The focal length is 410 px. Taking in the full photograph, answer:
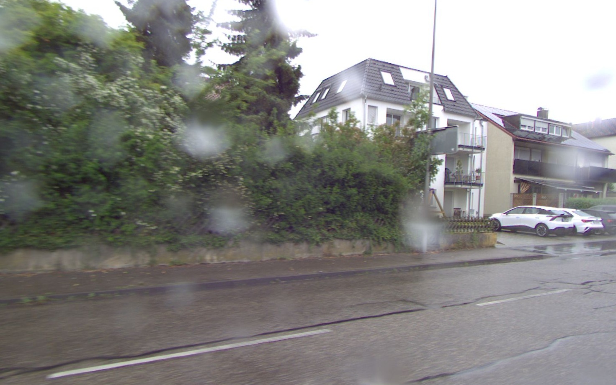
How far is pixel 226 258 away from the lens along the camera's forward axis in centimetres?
990

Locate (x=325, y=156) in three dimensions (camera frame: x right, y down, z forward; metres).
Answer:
(0.48, -0.95, 11.45)

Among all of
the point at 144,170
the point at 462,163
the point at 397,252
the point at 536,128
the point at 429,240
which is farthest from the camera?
the point at 536,128

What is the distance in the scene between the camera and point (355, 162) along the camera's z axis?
11.9m

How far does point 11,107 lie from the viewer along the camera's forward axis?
8.07 meters

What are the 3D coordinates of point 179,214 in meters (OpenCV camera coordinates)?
(-2.95, 0.47, 9.34)

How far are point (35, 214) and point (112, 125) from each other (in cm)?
301

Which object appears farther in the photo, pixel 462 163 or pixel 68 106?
pixel 462 163

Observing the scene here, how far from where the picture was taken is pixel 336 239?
1172 centimetres

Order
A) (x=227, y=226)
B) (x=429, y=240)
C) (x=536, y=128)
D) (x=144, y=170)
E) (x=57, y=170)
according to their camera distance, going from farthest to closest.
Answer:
1. (x=536, y=128)
2. (x=429, y=240)
3. (x=227, y=226)
4. (x=144, y=170)
5. (x=57, y=170)

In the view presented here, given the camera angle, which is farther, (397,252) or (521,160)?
(521,160)

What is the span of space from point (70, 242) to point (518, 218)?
2145cm

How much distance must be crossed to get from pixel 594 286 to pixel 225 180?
26.3 ft

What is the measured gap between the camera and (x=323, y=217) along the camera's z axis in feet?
37.7

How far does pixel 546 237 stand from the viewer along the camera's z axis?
21102mm

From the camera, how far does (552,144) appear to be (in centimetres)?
3963

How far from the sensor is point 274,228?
10.7 meters

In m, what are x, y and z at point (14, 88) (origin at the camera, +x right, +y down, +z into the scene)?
(-5.75, -1.95, 8.02)

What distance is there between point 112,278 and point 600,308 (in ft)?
28.9

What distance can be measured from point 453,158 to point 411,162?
25.1 metres

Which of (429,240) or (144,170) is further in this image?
(429,240)

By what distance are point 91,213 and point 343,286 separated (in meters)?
6.81

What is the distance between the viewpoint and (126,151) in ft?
29.3
